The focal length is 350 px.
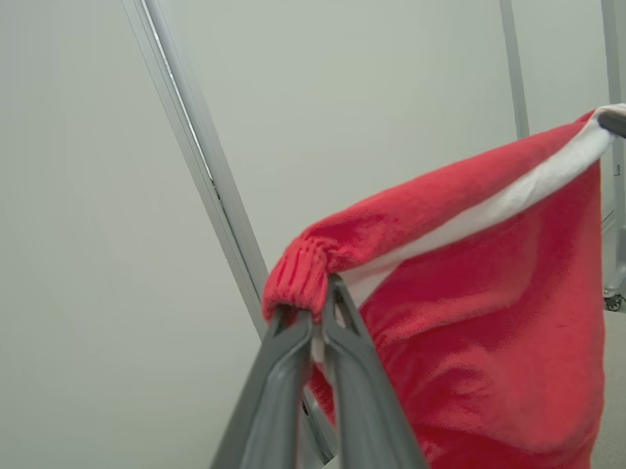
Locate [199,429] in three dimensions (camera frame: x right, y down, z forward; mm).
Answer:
(-227, 390, 665)

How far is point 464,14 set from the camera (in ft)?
3.432

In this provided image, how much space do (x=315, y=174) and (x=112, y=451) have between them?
0.666m

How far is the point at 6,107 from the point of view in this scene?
504 mm

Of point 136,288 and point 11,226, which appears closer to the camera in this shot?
point 11,226

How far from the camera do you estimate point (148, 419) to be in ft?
2.015

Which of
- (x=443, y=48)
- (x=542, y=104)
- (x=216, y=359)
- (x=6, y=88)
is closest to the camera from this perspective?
(x=6, y=88)

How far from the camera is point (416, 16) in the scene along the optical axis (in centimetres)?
94.2

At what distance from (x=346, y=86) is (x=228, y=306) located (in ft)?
1.855

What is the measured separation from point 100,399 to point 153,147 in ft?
1.449

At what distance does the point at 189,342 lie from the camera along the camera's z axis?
65.3 cm

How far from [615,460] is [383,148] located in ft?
2.431

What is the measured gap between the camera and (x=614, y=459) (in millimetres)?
366

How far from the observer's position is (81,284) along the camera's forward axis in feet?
1.832

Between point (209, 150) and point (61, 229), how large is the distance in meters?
0.277

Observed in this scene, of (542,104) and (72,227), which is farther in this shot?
(542,104)

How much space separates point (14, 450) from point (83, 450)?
9.8 centimetres

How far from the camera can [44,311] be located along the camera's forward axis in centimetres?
53.2

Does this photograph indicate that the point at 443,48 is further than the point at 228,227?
Yes

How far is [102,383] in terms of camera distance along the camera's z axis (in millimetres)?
574

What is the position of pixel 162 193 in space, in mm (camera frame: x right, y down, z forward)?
(-266, -72, 623)

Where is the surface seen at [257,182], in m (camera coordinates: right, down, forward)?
(-0.113, -0.105, 0.718)

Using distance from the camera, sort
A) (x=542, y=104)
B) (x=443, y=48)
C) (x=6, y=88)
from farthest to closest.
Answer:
1. (x=542, y=104)
2. (x=443, y=48)
3. (x=6, y=88)
